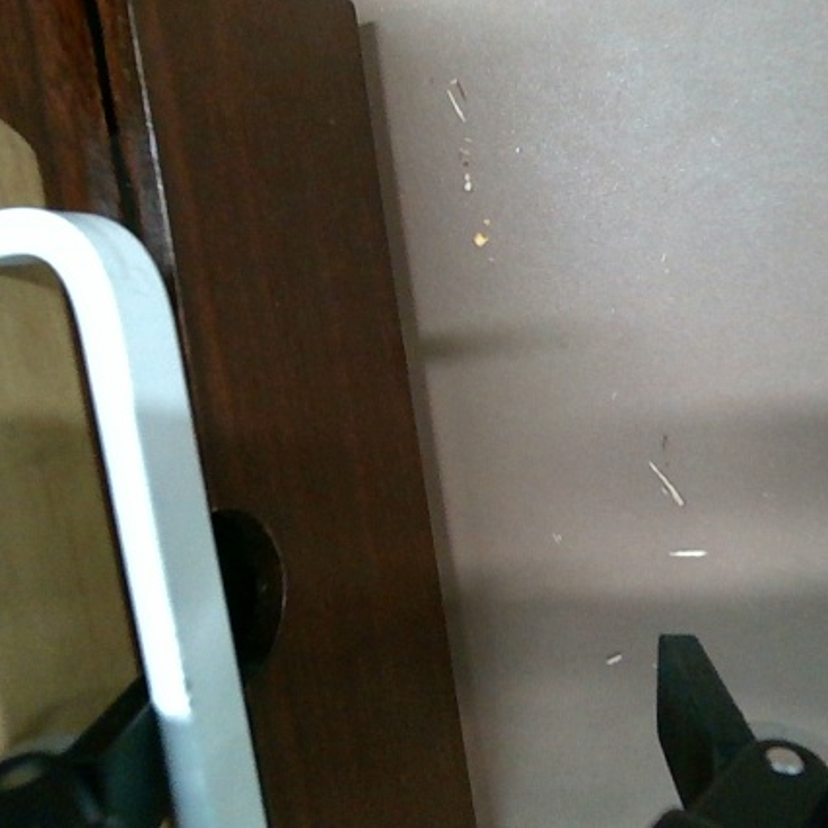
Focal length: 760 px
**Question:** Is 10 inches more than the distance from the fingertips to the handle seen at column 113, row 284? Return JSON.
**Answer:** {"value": true}

